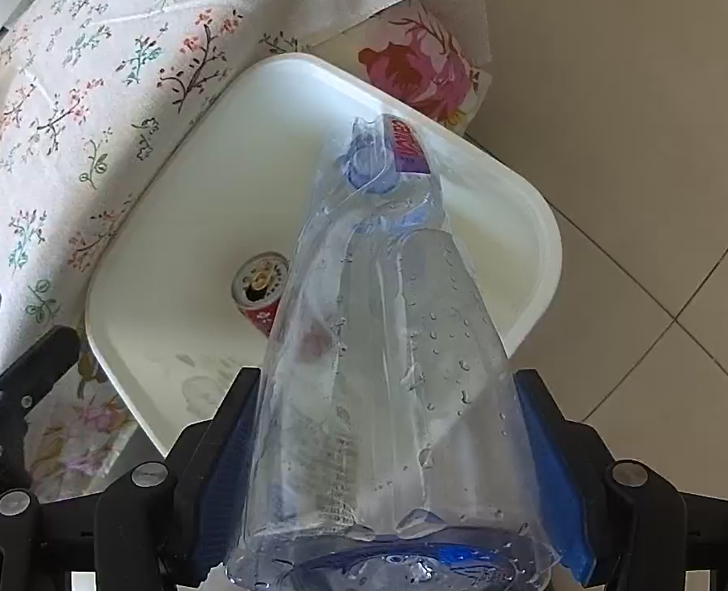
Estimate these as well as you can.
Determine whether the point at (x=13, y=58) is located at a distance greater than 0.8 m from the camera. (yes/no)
No.
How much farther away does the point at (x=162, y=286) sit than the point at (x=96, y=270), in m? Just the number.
0.056
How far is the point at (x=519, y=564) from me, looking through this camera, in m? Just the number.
0.077
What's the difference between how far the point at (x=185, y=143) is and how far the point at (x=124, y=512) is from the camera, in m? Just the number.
0.197
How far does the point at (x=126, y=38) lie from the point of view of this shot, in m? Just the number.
0.258
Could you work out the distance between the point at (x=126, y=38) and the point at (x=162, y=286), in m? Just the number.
0.169
